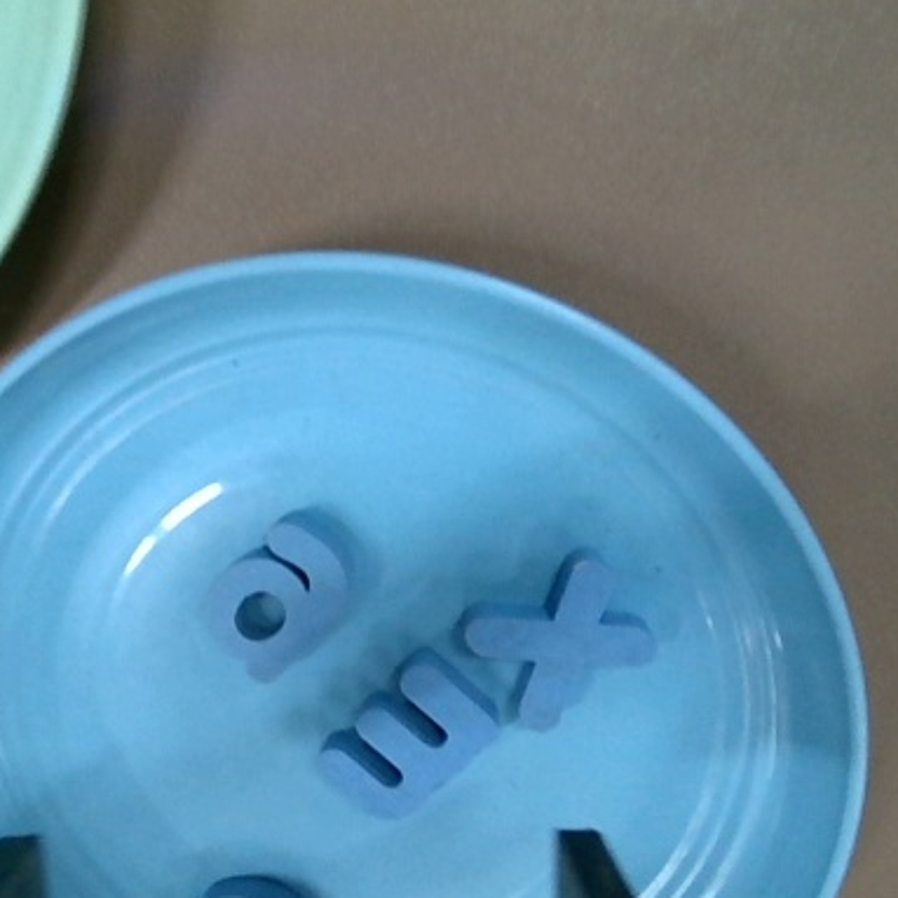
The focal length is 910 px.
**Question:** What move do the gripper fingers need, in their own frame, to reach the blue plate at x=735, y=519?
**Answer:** Right: 7.7 centimetres, up: 6.0 centimetres, forward: 0.4 centimetres.

